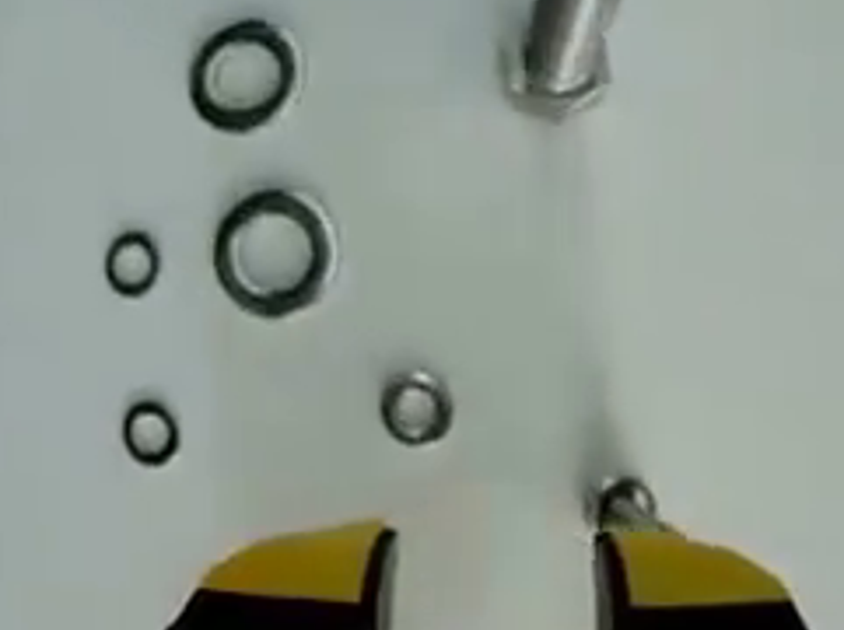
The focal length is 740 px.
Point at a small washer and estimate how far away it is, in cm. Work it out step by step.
Pixel: (250, 36)
Edges: (201, 117), (283, 35)
Apparent span = √((283 - 201)² + (117 - 35)²) = 116 px
Physical span ≈ 3.5 cm
Depth = focal length × physical span / apparent span = 740 × 3.5 / 116 = 22.3 cm
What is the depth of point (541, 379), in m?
0.195
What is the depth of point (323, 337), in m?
0.197
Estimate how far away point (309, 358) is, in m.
0.196
